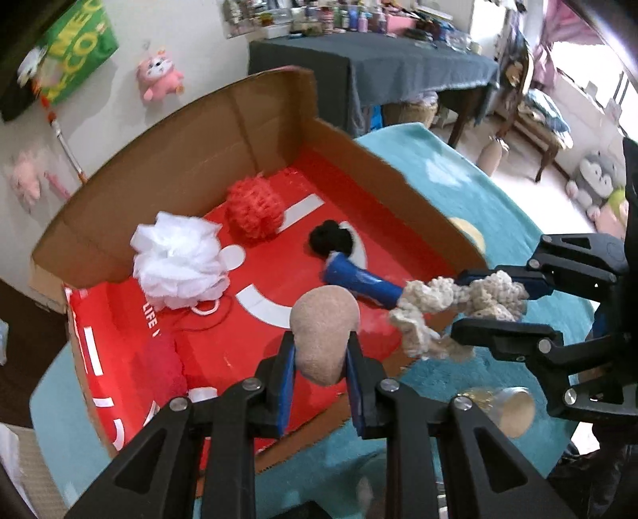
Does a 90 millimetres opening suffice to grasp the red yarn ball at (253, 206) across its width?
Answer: yes
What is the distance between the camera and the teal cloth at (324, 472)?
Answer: 163 millimetres
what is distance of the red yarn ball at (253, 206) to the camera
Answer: 204 millimetres
